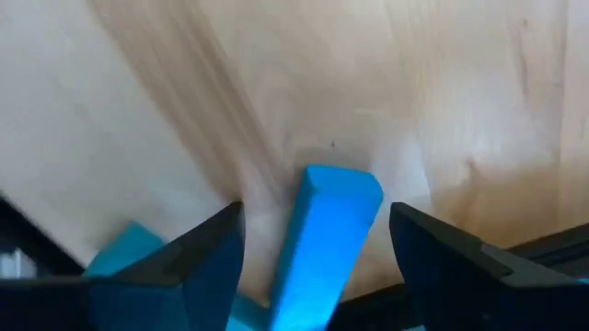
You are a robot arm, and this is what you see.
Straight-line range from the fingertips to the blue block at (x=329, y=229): 0.4 in.
